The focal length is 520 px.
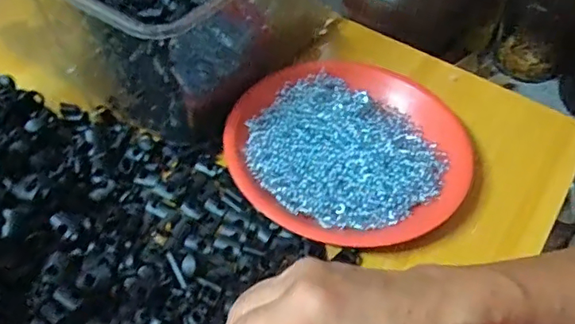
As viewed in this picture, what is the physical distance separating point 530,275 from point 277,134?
0.695 ft

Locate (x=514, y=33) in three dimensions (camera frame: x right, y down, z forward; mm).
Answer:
(516, -292, 1189)

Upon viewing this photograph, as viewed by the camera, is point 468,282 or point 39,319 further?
point 39,319

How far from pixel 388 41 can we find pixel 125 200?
0.320 meters

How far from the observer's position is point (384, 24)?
108.6 cm

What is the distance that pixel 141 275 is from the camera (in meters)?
0.340

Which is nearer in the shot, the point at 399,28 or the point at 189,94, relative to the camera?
the point at 189,94

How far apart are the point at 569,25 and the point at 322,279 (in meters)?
1.126

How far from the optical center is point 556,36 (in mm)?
1175

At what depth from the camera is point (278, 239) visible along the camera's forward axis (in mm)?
377

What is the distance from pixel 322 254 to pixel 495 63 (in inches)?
39.65

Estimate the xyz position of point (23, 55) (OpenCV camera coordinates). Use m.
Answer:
(-0.257, -0.103, 0.508)

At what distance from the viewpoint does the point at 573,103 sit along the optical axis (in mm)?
1251

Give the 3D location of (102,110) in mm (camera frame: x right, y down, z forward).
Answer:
(-156, -43, 440)

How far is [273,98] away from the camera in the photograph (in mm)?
456

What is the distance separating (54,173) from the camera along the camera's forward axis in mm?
367

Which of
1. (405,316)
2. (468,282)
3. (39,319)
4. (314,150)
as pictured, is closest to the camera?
(405,316)

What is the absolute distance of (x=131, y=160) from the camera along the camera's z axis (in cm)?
40.6

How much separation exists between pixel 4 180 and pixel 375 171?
256 millimetres

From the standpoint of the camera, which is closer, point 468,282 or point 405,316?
point 405,316

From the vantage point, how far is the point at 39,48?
502mm

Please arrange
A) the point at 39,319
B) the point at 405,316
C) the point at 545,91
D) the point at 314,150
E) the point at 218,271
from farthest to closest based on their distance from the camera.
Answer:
the point at 545,91
the point at 314,150
the point at 218,271
the point at 39,319
the point at 405,316

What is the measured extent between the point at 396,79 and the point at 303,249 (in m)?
0.194
